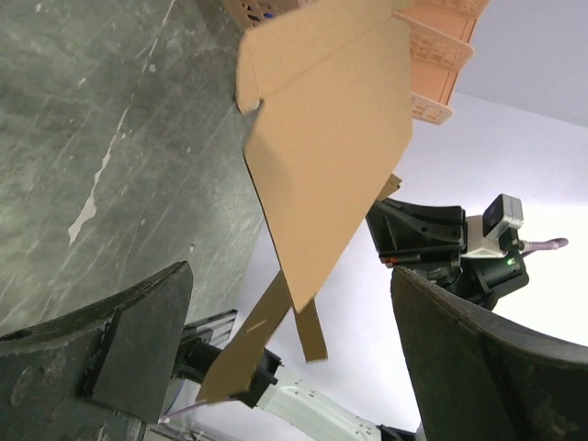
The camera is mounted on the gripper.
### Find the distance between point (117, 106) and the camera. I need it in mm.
It's roughly 264 millimetres from the lens.

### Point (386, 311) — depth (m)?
Its depth is about 0.857 metres.

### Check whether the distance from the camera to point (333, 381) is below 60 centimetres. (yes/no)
no

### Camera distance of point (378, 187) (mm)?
Point (378, 187) sits about 306 millimetres away.

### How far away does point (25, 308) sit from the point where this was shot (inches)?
9.5 inches.

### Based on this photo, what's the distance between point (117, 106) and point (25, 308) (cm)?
About 15.5 centimetres.

